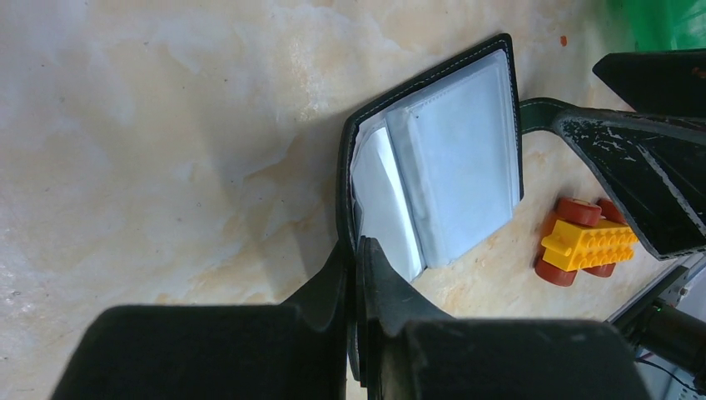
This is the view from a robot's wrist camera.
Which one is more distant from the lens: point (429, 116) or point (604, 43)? Point (604, 43)
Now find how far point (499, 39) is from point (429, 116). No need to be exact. 58 mm
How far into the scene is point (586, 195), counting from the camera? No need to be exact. 285 mm
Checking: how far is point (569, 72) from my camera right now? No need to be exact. 221 mm
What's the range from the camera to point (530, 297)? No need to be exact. 295 mm
